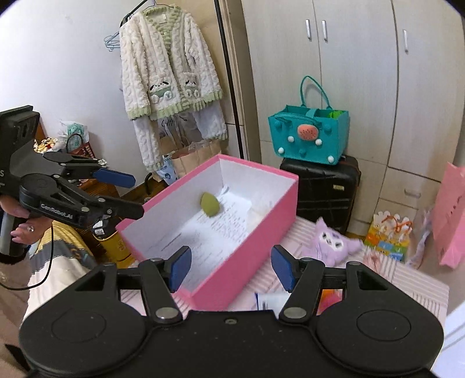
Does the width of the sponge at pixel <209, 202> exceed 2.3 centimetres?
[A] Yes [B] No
A
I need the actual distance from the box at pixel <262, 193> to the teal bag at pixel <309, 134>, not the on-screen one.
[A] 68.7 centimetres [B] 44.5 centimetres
B
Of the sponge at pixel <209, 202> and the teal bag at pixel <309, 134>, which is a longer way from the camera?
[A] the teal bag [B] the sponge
A
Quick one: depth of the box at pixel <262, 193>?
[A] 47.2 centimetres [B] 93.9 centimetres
A
